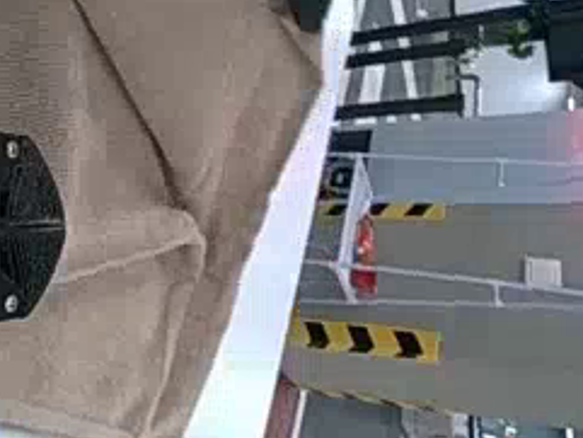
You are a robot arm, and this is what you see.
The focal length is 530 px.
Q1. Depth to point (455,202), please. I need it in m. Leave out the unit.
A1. 2.42

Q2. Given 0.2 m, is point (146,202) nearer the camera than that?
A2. no

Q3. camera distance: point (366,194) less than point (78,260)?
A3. no

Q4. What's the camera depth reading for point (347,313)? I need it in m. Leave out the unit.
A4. 2.21

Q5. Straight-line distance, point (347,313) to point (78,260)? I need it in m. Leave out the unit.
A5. 2.02

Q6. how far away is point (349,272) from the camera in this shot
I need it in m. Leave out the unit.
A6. 2.08

